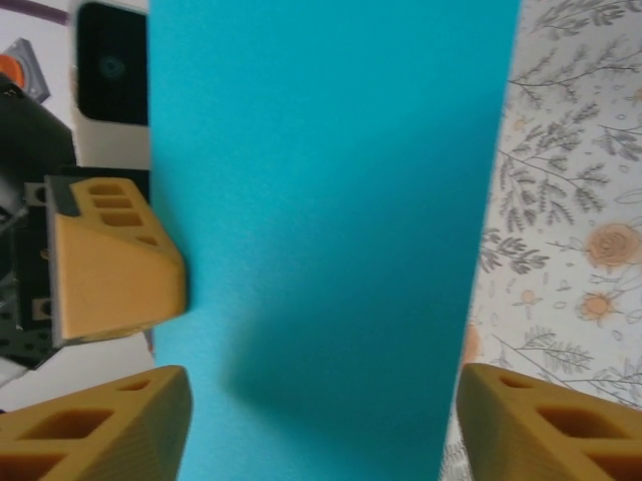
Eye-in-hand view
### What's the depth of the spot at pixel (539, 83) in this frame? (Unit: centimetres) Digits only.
32.6

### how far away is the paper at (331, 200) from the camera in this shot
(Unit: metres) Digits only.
0.084

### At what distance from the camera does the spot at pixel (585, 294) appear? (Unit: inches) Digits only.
9.7

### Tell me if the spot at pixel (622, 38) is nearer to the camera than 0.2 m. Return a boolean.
False

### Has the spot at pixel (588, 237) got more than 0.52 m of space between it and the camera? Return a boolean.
False

